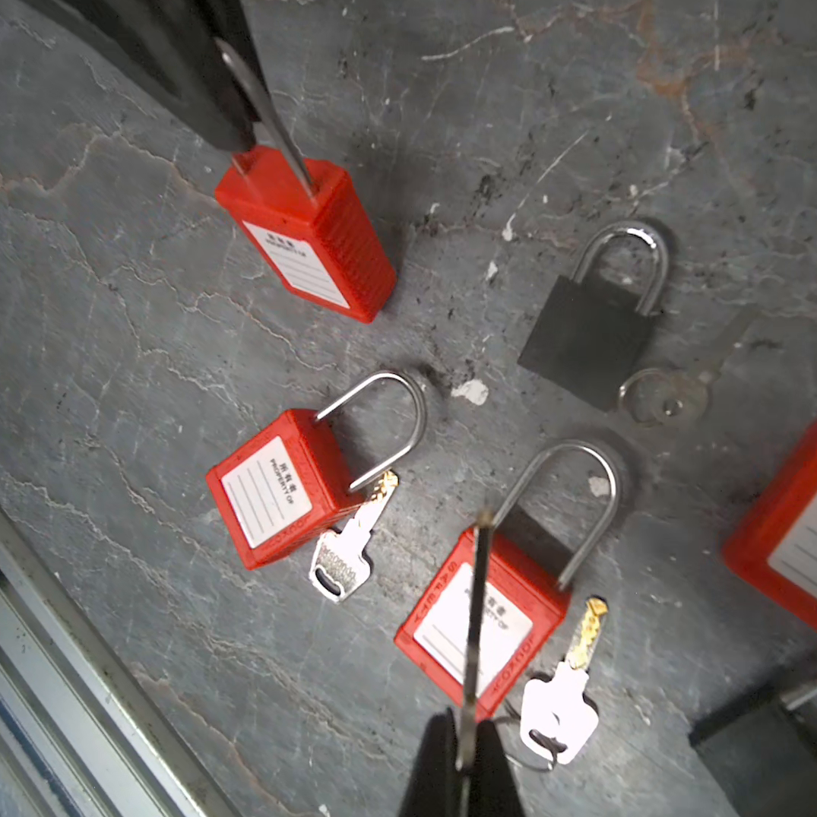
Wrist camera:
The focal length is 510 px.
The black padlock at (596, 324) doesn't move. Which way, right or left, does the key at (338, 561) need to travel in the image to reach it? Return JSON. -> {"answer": "right"}
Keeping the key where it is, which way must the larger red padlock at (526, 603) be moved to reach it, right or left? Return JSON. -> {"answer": "left"}
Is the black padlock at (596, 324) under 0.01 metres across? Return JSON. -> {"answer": false}
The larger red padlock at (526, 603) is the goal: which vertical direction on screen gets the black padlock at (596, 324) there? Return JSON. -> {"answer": "down"}
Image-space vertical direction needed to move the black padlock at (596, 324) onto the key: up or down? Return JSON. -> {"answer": "down"}
